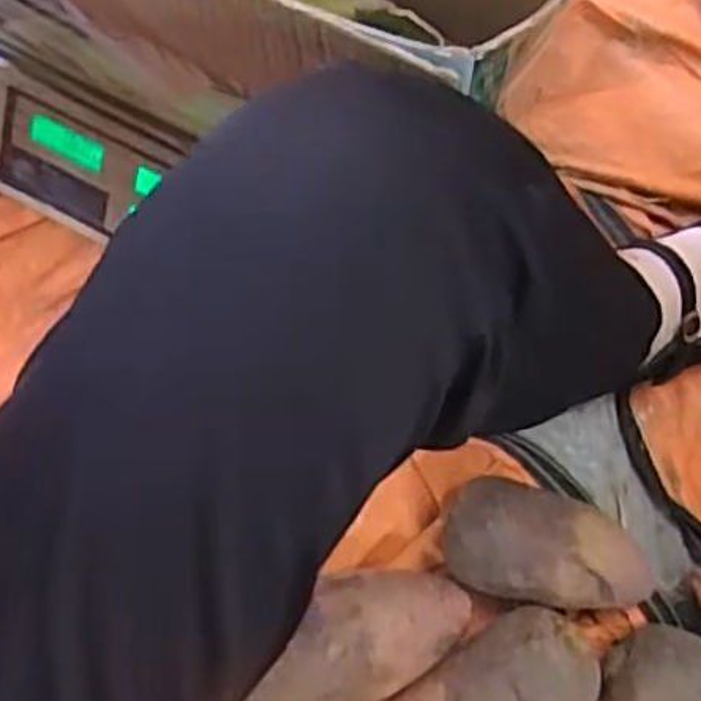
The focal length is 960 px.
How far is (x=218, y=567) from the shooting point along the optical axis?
30.3cm

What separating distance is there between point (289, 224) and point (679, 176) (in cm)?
47.3

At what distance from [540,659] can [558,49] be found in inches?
17.08

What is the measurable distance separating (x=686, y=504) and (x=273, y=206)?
1.533 ft

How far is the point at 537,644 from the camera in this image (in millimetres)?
571

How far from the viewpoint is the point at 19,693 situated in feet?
1.000

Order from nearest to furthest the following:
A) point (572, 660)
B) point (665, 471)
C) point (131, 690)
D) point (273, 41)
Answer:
1. point (131, 690)
2. point (273, 41)
3. point (572, 660)
4. point (665, 471)

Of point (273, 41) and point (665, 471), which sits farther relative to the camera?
point (665, 471)

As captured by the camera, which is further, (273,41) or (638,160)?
(638,160)

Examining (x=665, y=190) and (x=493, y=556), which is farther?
(x=665, y=190)

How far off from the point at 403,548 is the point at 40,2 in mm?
403

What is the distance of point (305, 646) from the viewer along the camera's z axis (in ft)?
1.879

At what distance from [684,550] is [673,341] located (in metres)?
0.156

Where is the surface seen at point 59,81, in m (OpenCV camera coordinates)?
(-0.191, -0.177, 0.628)

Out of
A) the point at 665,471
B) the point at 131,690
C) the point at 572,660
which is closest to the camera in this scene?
the point at 131,690

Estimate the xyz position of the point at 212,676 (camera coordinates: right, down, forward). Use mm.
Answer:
(-42, 100, 304)

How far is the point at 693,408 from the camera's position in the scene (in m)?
0.661

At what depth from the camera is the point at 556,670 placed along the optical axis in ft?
1.852

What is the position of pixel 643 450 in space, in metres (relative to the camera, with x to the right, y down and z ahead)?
(0.202, 0.069, 0.663)

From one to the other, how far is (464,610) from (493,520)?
64 mm

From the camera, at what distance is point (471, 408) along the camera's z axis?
31.4cm

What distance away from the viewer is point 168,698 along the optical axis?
303 millimetres

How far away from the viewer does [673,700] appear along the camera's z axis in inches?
22.19
